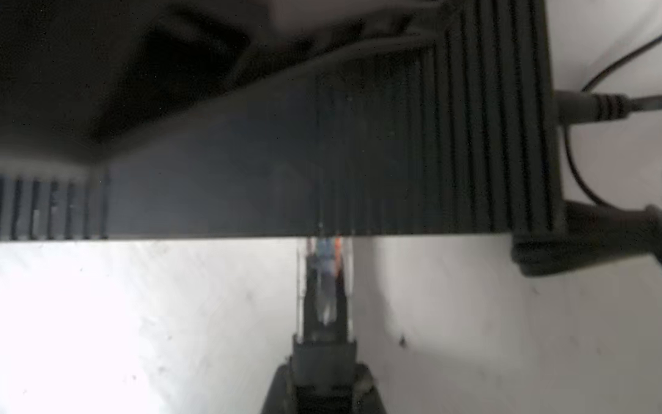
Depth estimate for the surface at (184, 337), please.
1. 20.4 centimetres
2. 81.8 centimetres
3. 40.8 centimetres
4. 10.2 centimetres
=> 4. 10.2 centimetres
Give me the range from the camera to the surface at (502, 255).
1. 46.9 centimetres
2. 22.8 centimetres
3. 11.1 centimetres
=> 3. 11.1 centimetres
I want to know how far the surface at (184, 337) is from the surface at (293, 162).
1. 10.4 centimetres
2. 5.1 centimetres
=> 2. 5.1 centimetres
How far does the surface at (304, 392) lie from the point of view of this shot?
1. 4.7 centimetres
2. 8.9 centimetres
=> 2. 8.9 centimetres
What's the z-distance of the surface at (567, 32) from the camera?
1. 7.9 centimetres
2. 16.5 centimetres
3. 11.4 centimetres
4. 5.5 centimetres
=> 3. 11.4 centimetres
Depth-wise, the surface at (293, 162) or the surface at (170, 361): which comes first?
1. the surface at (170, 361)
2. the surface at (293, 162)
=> 2. the surface at (293, 162)
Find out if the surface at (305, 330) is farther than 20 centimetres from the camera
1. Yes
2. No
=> 2. No
